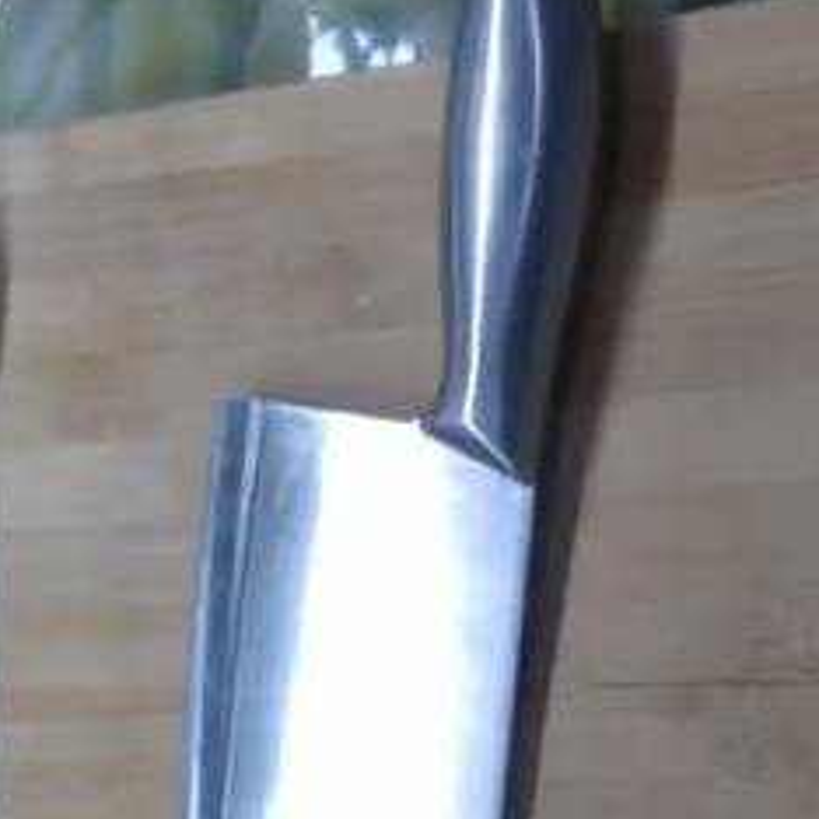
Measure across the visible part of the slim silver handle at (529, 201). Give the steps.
True span ≈ 2.9 cm
Opposite edges: (447, 194), (587, 206)
Span in pixels = sqrt((587 - 447)^2 + (206 - 194)^2) = 141 px
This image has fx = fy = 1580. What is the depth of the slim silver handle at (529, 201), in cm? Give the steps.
Depth = focal length * true span / span in pixels = 1580 * 2.9 / 141 = 32.5 cm
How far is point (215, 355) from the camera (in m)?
0.37
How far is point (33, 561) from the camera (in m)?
0.39
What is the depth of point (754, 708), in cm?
32.2
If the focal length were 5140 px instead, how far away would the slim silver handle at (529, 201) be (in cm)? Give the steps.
Depth = focal length * true span / span in pixels = 5140 * 2.9 / 141 = 105.7 cm
